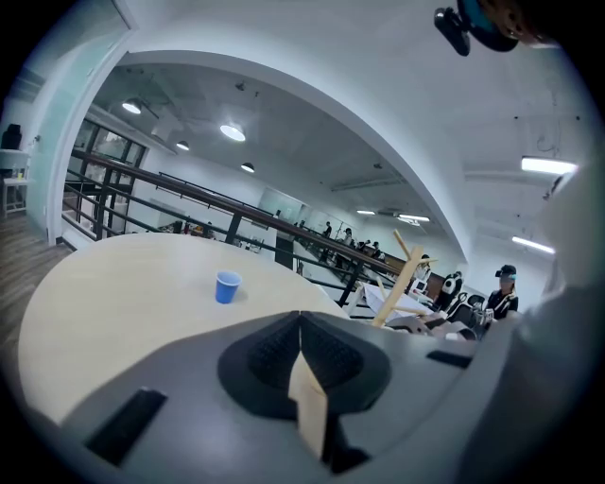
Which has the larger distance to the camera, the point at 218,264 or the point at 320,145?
The point at 320,145.
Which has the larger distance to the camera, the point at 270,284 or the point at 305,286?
The point at 305,286.
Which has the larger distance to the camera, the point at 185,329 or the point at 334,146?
The point at 334,146.
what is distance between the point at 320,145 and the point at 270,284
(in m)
4.415 meters.
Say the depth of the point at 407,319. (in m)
0.216 meters.
